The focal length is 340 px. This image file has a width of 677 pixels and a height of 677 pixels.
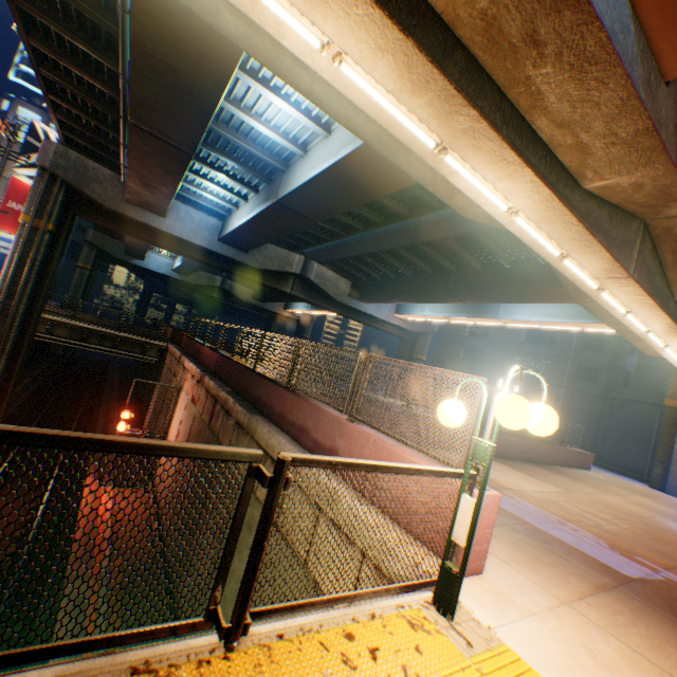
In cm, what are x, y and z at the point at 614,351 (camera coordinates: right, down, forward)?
(2638, 127, 3241)

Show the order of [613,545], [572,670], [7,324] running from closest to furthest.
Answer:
[572,670] < [613,545] < [7,324]

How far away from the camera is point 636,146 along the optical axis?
5.79 m

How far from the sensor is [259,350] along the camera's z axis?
10320 millimetres

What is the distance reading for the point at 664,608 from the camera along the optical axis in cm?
433

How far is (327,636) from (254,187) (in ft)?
58.5

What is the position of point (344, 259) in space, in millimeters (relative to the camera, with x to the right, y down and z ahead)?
(419, -5682, 24406)

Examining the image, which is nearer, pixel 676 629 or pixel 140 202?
pixel 676 629

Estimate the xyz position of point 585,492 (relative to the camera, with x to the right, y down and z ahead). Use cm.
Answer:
(815, 508, 1117)

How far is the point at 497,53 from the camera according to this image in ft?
16.1

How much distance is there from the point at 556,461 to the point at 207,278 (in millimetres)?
44635

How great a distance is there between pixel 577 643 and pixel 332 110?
8.72 m

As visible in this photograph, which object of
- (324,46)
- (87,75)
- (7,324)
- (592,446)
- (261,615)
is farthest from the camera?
(592,446)

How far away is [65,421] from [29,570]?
16.2m

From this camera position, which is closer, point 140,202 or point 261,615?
point 261,615

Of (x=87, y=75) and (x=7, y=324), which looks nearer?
(x=87, y=75)

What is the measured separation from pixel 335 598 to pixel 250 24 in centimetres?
792

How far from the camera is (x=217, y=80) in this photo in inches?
324

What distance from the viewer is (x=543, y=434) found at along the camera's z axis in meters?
2.93

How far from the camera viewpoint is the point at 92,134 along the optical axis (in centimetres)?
1599

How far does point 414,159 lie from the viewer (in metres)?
7.73

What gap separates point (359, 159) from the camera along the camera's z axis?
31.9 feet

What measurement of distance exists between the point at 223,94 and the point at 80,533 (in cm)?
1467
